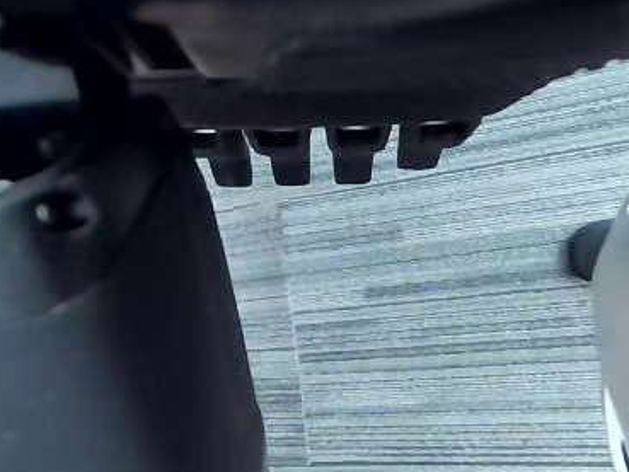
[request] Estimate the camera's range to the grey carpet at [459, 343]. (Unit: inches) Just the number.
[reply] 22
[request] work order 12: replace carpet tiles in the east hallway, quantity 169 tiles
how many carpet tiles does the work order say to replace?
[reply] the work order says to replace 169 tiles.
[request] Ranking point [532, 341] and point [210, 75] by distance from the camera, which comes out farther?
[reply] point [532, 341]
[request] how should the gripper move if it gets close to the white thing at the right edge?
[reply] slowly, without bumping it
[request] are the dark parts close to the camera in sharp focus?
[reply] no, the dark parts near the camera look rather blurry.
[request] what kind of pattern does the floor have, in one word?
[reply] striped
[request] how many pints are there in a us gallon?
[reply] there are 8 pints in a us gallon.
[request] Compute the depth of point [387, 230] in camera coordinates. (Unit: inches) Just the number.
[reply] 23
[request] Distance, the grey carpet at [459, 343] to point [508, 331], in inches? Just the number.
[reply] 2
